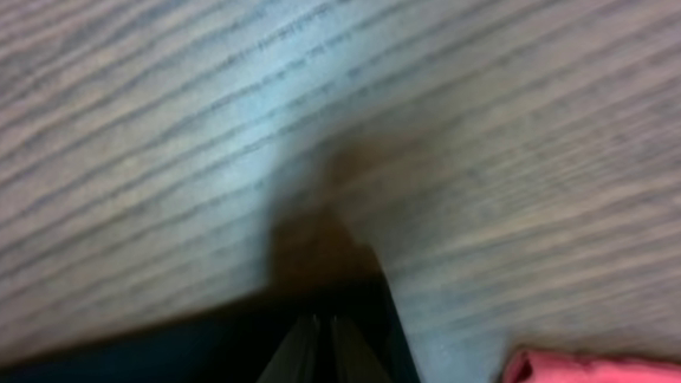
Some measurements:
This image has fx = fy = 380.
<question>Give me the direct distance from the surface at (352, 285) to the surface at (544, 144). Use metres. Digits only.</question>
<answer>0.084</answer>
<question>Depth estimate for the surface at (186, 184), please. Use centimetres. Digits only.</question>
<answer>13.7</answer>
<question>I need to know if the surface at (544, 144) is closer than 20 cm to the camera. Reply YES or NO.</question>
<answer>YES</answer>
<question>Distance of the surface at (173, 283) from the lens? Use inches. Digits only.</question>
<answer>5.7</answer>
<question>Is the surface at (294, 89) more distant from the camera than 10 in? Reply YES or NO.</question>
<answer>NO</answer>
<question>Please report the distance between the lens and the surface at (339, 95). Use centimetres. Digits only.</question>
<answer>13.2</answer>
